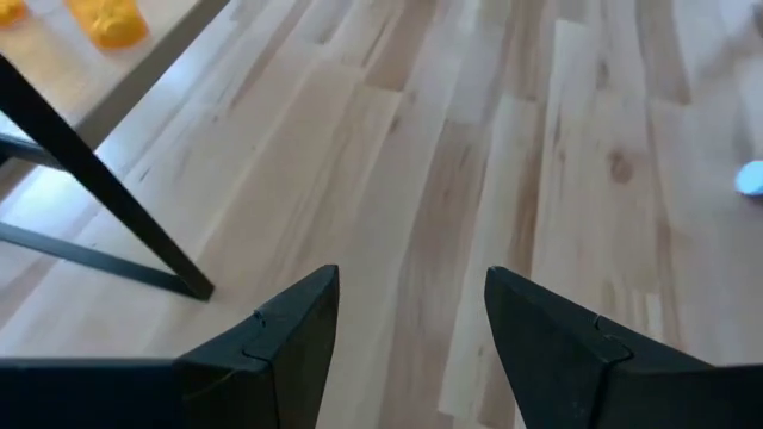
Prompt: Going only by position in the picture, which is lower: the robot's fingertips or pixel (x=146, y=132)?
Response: The robot's fingertips are lower in the picture.

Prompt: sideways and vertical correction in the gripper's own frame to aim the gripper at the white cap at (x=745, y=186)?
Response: Go 28.2 centimeters to the right and 2.6 centimeters down.

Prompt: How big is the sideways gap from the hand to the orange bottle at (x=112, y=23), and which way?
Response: Should be 11.6 centimeters to the left.

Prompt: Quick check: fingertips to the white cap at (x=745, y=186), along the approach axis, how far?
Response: It's 20.4 centimeters.

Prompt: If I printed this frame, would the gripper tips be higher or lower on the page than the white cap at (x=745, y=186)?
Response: In the frame, the gripper tips appear lower than the white cap at (x=745, y=186).

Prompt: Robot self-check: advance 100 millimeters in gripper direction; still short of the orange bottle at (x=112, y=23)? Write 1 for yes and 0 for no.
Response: 0

